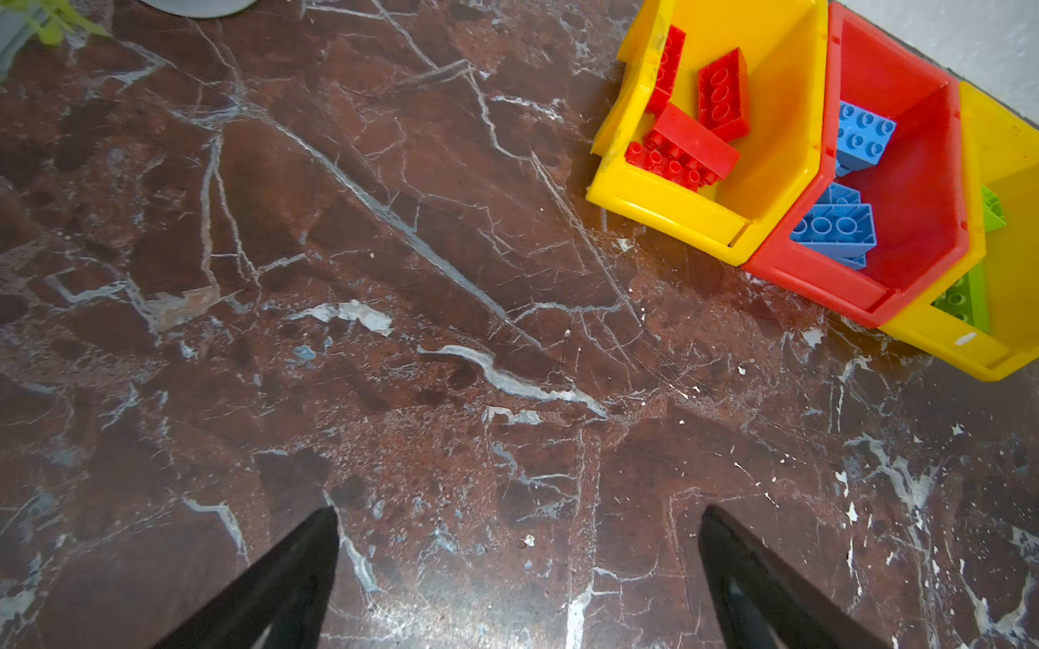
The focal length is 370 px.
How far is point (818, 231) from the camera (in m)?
0.28
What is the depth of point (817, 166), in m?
0.22
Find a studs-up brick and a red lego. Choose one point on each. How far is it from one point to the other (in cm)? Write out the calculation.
Studs-up brick: at (863, 129), depth ≈ 28.8 cm
Red lego: at (723, 77), depth ≈ 29.3 cm
Gap across the image ≈ 11.7 cm
Depth gap = 29.3 − 28.8 = 0.5 cm
Total distance = √(gap across the image² + depth gap²) = √(11.7² + 0.5²) = 11.7 cm
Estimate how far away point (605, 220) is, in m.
0.27
